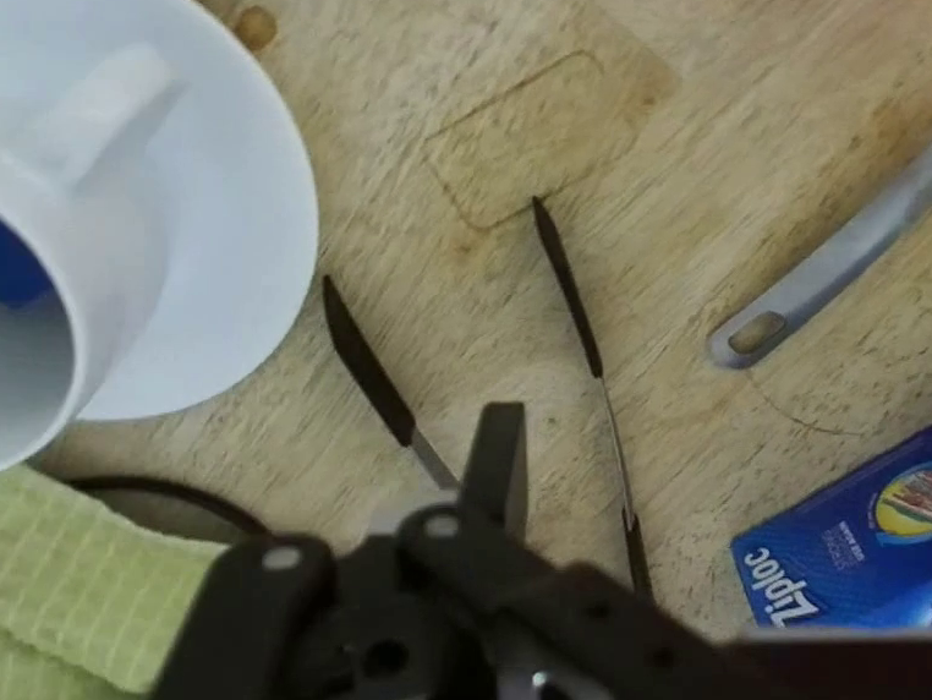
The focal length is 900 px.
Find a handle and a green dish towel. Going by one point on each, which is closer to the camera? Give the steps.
Handle: at (97, 126), depth ≈ 22.9 cm
Green dish towel: at (4, 674), depth ≈ 35.3 cm
Compare the depths: 22.9 < 35.3
Closer to the camera: handle
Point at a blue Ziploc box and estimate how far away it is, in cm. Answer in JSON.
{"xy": [846, 564], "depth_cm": 35.7}
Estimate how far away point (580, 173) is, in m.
0.333
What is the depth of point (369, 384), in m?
0.339
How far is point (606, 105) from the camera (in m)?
0.324
